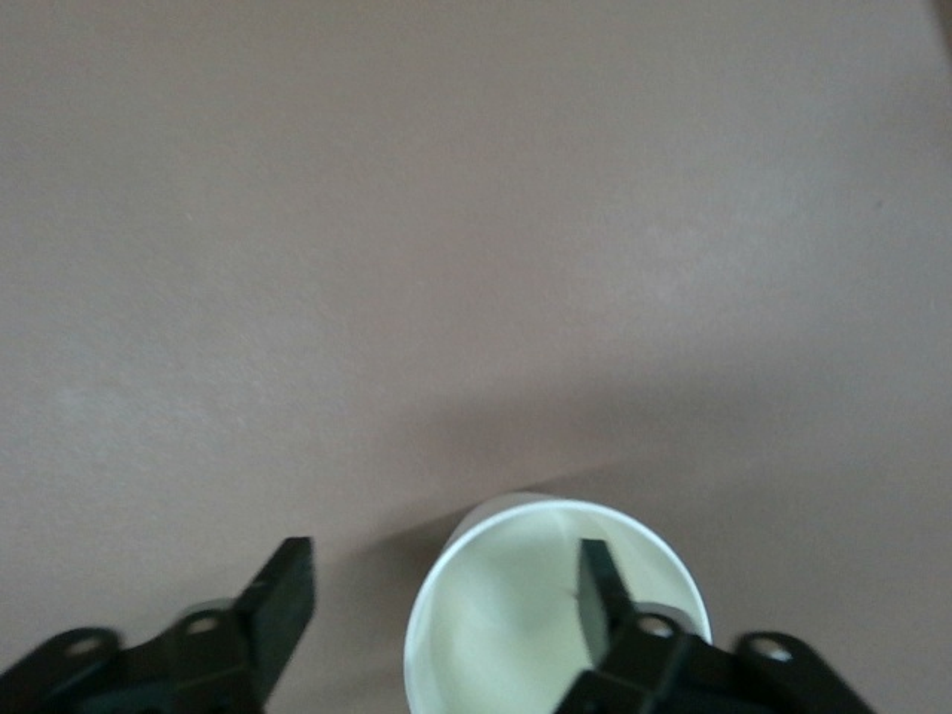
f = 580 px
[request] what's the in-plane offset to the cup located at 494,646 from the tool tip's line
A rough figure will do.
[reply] Correction is 15 millimeters right and 41 millimeters down.
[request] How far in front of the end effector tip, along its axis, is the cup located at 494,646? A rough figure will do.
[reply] Something like 35 millimeters.
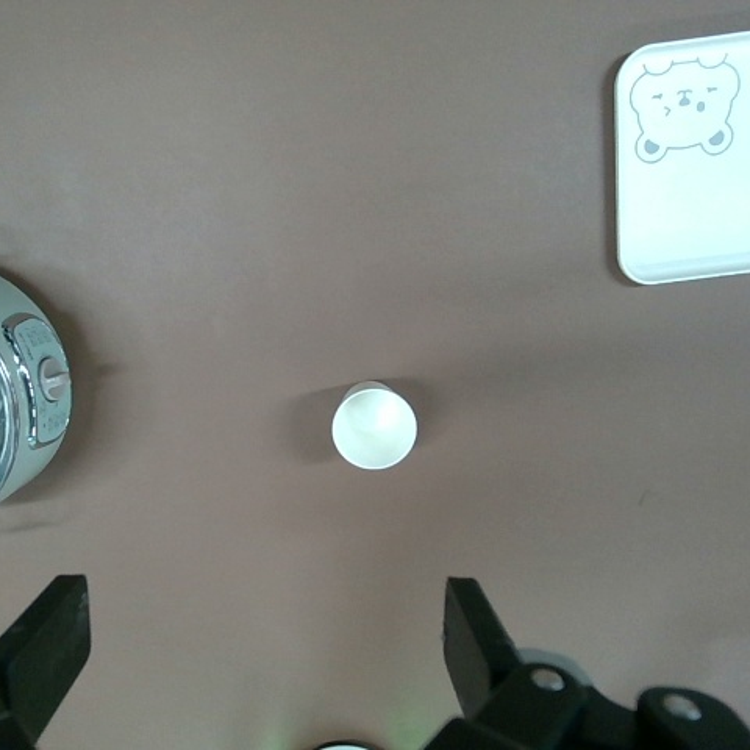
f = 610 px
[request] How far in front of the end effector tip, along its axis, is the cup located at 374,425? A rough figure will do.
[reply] Something like 391 millimeters.
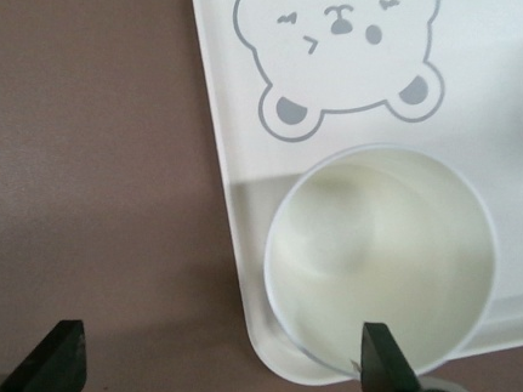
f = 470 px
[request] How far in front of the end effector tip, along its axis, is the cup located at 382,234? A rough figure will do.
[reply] Something like 74 millimeters.
